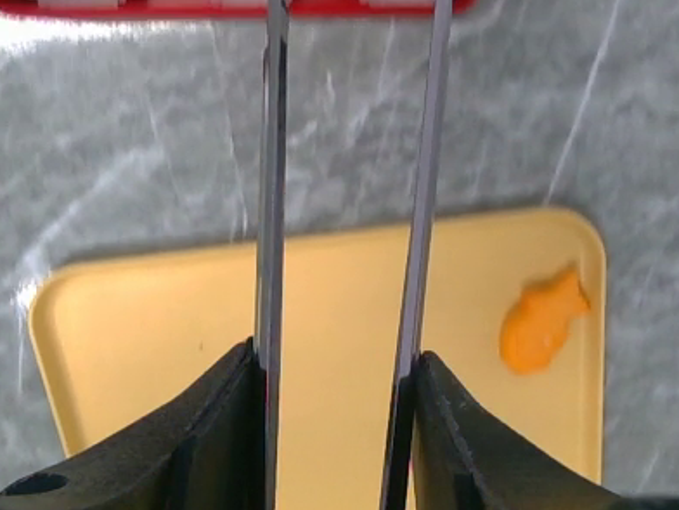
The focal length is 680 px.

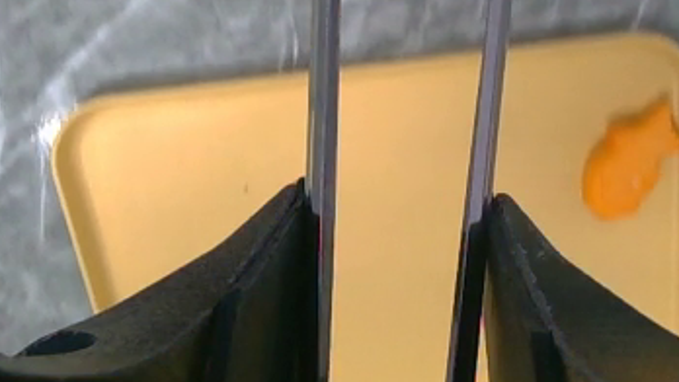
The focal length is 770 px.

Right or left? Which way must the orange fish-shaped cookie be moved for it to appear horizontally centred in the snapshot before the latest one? left
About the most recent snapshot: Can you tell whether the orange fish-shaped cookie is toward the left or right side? right
